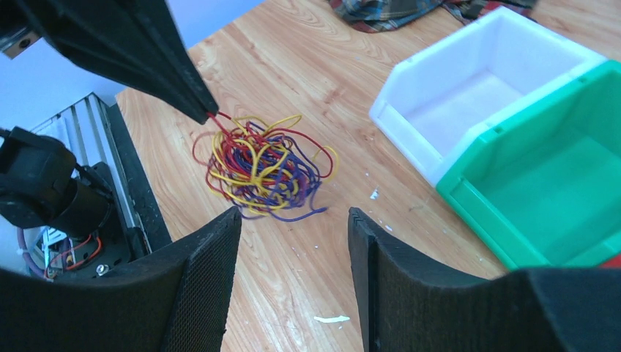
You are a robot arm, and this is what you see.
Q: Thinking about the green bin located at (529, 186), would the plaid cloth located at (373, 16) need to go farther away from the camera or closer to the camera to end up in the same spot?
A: closer
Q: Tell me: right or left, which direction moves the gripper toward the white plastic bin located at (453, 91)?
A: right
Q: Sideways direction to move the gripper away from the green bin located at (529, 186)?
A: left
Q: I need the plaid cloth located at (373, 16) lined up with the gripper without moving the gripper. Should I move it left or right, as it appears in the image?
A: left
